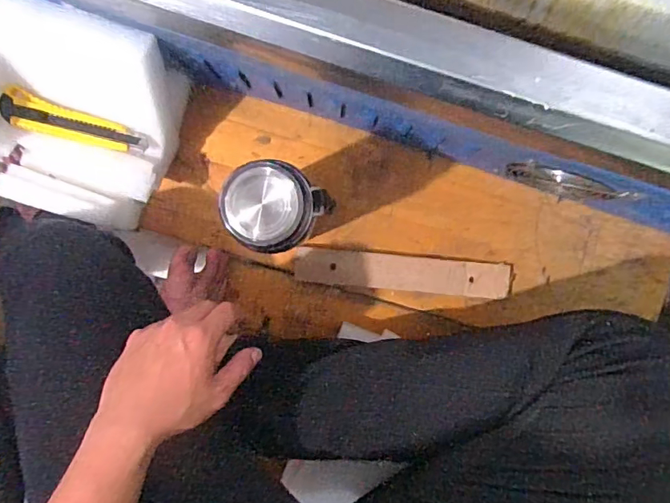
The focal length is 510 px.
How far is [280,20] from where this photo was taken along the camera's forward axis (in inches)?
14.43

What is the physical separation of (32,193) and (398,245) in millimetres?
427

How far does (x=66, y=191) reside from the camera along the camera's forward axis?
0.595 meters

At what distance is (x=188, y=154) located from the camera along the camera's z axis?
62.3 cm

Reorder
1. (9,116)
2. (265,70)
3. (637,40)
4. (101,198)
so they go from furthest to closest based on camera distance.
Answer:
(101,198) > (9,116) > (265,70) > (637,40)

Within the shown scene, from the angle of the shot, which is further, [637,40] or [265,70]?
[265,70]

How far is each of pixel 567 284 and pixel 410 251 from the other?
0.675ft

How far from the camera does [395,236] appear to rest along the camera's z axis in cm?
61.7

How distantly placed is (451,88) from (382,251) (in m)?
0.268

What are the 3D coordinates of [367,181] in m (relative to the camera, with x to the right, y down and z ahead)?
(0.040, -0.086, 0.630)

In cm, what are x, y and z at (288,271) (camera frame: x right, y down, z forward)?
(-5.8, 2.5, 63.6)

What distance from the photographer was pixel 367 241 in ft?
2.037

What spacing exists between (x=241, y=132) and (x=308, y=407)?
33.2cm

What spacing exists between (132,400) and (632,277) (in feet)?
1.928

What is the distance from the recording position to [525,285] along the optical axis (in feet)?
2.086

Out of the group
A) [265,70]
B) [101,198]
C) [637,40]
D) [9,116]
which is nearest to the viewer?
[637,40]

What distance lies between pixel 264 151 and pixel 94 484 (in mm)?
399

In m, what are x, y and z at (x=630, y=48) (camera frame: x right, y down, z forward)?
(0.205, -0.141, 0.356)

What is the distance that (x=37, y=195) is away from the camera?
58.4 centimetres

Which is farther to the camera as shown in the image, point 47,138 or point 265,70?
point 47,138

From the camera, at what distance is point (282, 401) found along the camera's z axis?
0.523 metres

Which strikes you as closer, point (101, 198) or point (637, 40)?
point (637, 40)

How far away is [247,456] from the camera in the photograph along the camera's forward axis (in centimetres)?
49.4
